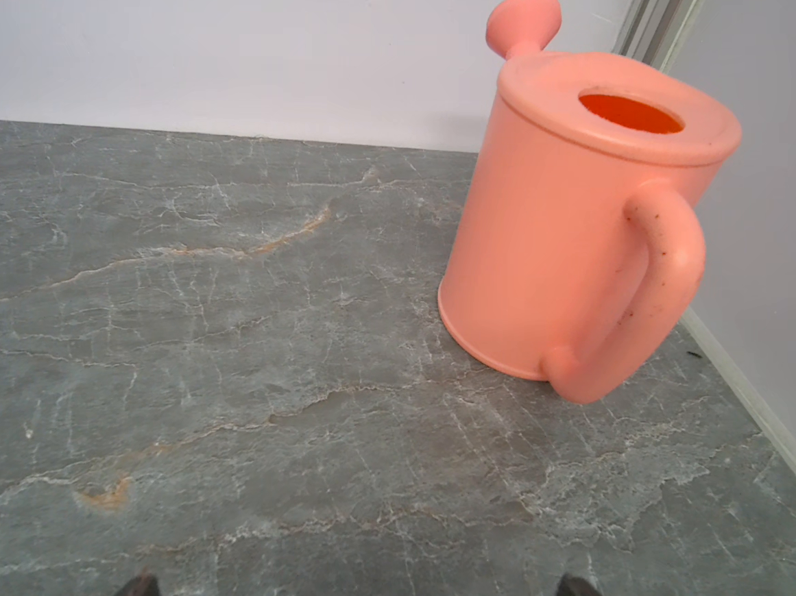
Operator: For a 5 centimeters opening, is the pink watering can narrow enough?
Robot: No.
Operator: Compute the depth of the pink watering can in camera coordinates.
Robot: Approximately 18.8 centimeters.
